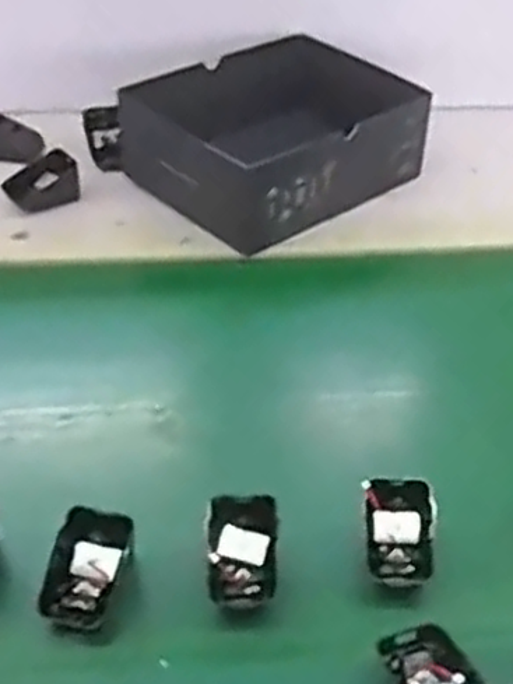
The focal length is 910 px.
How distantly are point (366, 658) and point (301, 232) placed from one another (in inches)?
17.11

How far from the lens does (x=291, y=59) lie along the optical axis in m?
0.99

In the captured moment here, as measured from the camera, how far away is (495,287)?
79.0 cm

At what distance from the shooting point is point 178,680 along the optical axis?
1.677 ft

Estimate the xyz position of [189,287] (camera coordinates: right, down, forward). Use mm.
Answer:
(-56, -46, 786)

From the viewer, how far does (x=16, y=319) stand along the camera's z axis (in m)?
0.76

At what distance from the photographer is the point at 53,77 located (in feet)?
4.24

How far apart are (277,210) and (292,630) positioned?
40.3 cm

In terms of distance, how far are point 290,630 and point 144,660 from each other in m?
0.09

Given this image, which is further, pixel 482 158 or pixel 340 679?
pixel 482 158

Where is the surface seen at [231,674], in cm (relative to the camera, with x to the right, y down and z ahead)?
(-1.4, 19.3, 51.6)

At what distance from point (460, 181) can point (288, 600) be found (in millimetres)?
557

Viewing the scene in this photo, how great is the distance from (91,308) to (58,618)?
30.2 cm

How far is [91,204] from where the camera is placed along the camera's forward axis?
0.88 meters

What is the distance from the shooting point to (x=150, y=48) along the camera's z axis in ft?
4.25

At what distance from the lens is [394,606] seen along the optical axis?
1.784 ft

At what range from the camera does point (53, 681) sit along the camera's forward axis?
51.8 centimetres

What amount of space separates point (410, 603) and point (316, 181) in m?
0.42

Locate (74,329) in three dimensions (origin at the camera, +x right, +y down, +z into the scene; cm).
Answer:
(-14.9, -0.9, 76.4)
